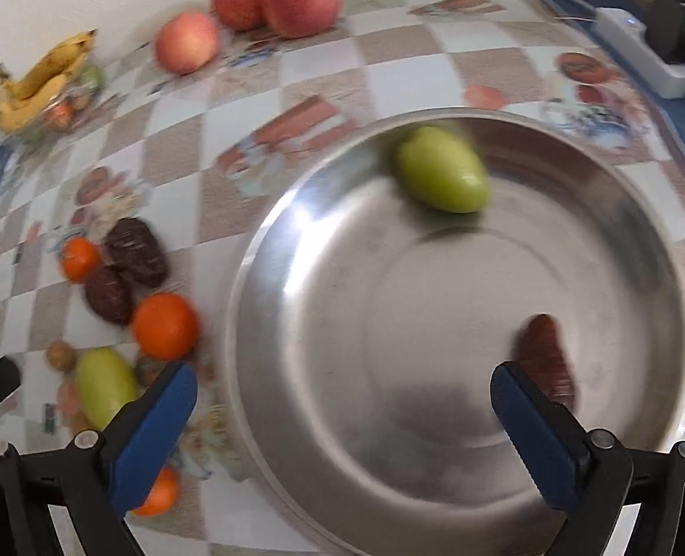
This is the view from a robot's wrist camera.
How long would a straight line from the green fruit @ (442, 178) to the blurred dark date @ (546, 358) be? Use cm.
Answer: 10 cm.
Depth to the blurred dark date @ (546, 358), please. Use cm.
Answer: 13 cm.
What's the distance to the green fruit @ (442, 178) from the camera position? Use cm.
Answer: 17 cm.
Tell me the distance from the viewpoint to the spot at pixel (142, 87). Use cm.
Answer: 32 cm.
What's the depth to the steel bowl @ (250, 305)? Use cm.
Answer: 17 cm.
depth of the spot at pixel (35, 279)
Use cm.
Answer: 25 cm.
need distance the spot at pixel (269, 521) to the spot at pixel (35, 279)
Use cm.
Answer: 31 cm.
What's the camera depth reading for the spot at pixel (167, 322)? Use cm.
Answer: 17 cm.
